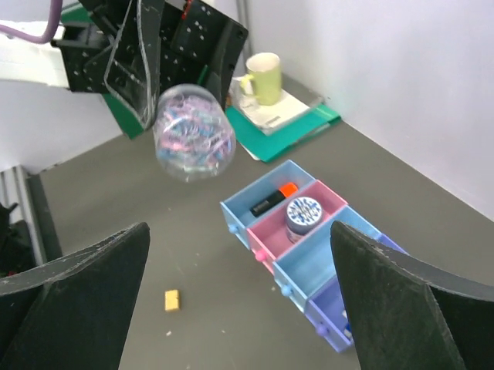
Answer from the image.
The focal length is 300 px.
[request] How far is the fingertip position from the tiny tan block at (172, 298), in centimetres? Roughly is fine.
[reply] approximately 42 centimetres
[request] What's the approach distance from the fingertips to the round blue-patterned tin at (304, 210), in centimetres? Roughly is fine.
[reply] approximately 22 centimetres
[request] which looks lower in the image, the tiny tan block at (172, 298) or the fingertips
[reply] the tiny tan block at (172, 298)
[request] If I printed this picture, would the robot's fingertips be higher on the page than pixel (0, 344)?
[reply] yes
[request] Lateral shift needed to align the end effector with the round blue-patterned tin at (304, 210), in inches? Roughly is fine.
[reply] 4 inches to the right
